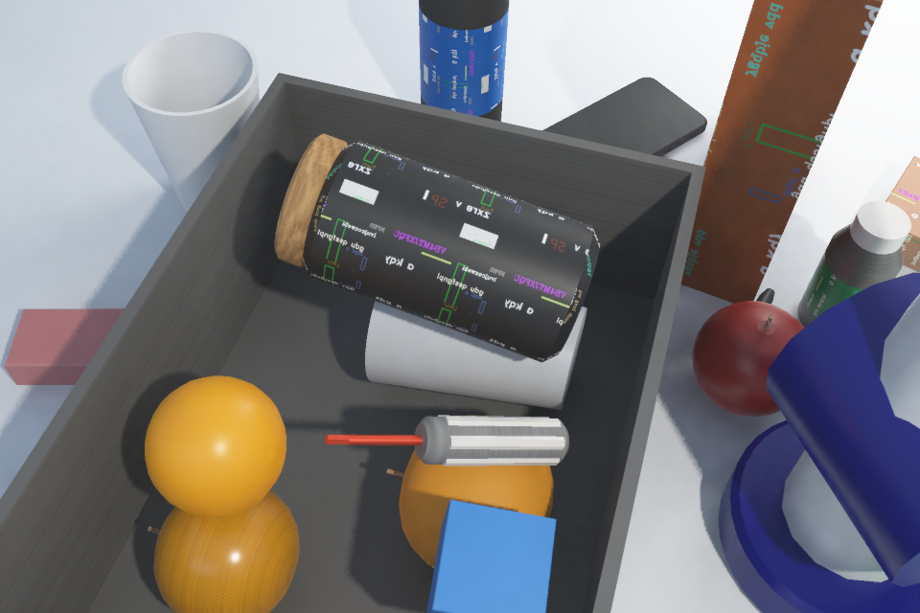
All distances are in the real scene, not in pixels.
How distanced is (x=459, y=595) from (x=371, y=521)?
0.468ft

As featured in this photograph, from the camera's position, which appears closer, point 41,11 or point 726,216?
point 726,216

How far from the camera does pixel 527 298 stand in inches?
17.80

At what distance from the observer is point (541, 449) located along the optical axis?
451 millimetres

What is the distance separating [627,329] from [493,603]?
259 millimetres

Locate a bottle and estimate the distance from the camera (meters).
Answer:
(857, 258), 0.557 meters

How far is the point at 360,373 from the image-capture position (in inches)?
23.17

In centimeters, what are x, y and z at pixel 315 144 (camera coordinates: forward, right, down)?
(46.5, -7.0, -7.9)

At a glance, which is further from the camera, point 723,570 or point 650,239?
point 650,239

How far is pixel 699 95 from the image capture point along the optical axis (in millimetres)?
754

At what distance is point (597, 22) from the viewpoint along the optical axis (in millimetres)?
808

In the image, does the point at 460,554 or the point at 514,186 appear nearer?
the point at 460,554

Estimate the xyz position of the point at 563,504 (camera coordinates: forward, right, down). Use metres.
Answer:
(0.538, 0.059, 0.112)

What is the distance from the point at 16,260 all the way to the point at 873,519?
1.784ft

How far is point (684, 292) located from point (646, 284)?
3.3 centimetres

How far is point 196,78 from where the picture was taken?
0.640m

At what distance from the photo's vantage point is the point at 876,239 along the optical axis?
0.543 meters

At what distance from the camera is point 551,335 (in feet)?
1.504

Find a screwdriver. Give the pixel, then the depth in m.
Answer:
(477,441), 0.436 m
